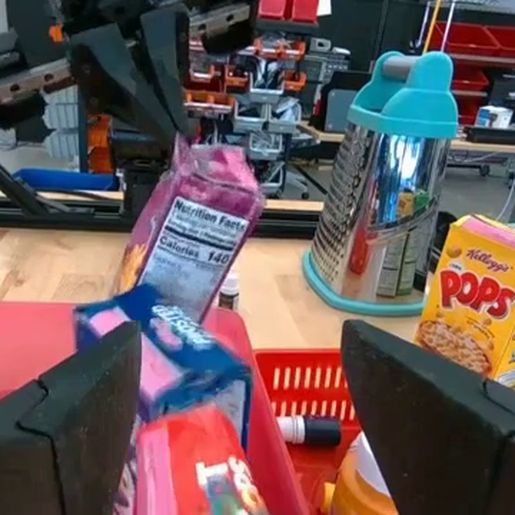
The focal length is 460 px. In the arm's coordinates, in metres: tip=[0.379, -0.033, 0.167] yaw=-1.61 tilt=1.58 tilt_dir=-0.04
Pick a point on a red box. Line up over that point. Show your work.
Red box: pixel (200, 479)
Spot straight below the gripper: (230, 437)
Gap right in the image ≈ -0.007 m
Gap up in the image ≈ -0.013 m
Image right, in the arm's axes = (cos(yaw), sin(yaw)) = (cos(-1.61), sin(-1.61)) = (-0.039, -0.999)
Image up, in the arm's axes = (-sin(yaw), cos(yaw)) = (0.999, -0.039)
Move = gap right × image right + gap up × image up = -0.007 × (-0.039, -0.999) + (-0.013) × (0.999, -0.039) = (-0.013, 0.007) m
Target = tip + move = (0.379, -0.033) + (-0.013, 0.007) = (0.366, -0.026) m
Distance to move = √((-0.013)² + 0.007²) = 0.015 m
Lined up before the move (within 0.02 m)? 0.015 < 0.02, so yes
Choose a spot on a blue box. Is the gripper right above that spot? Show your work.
Blue box: pixel (163, 341)
Spot straight below the gripper: (230, 437)
Gap right in the image ≈ -0.019 m
Gap up in the image ≈ 0.035 m
Image right, in the arm's axes = (cos(yaw), sin(yaw)) = (cos(-1.61), sin(-1.61)) = (-0.039, -0.999)
Image up, in the arm's axes = (-sin(yaw), cos(yaw)) = (0.999, -0.039)
Move = gap right × image right + gap up × image up = -0.019 × (-0.039, -0.999) + 0.035 × (0.999, -0.039) = (0.036, 0.018) m
Target = tip + move = (0.379, -0.033) + (0.036, 0.018) = (0.415, -0.015) m
Distance to move = √(0.036² + 0.018²) = 0.040 m
Lined up (within 0.02 m)? 0.040 ≥ 0.02, so no
